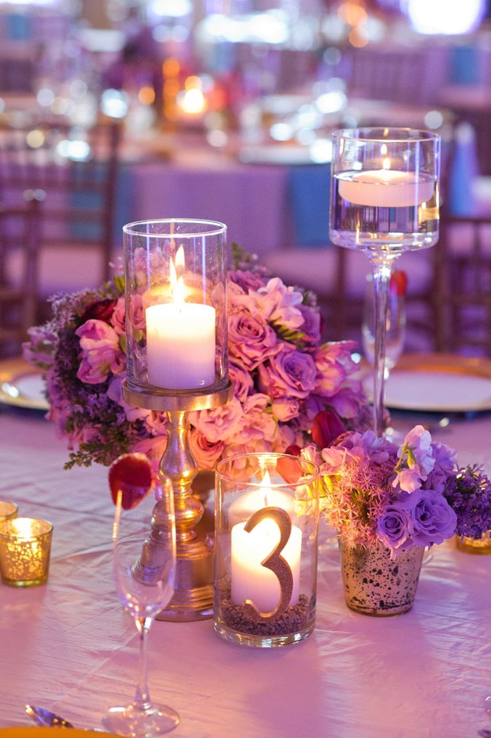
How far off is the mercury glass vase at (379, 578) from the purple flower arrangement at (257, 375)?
about 27.0 centimetres
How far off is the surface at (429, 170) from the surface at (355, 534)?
about 48.1 centimetres
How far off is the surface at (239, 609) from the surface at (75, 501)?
about 44.5 centimetres
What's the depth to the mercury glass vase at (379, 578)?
about 177.8 centimetres
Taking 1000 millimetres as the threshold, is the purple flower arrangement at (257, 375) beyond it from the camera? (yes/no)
yes
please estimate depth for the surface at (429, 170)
about 197.3 centimetres
